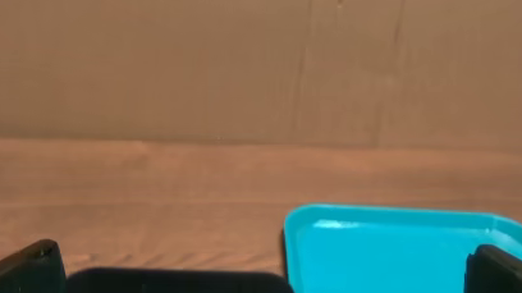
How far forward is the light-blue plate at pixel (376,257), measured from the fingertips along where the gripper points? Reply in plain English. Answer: Depth-wise, along the approach, the light-blue plate at pixel (376,257) lies in front of the fingers by 10.2 in.
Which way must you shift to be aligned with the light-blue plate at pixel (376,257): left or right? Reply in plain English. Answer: In this image, the light-blue plate at pixel (376,257) sits on the gripper's right.
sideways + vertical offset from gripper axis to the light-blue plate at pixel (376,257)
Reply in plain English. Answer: To line the gripper up with the light-blue plate at pixel (376,257) in its own frame, it should move 4.6 in right and 10.1 in down.
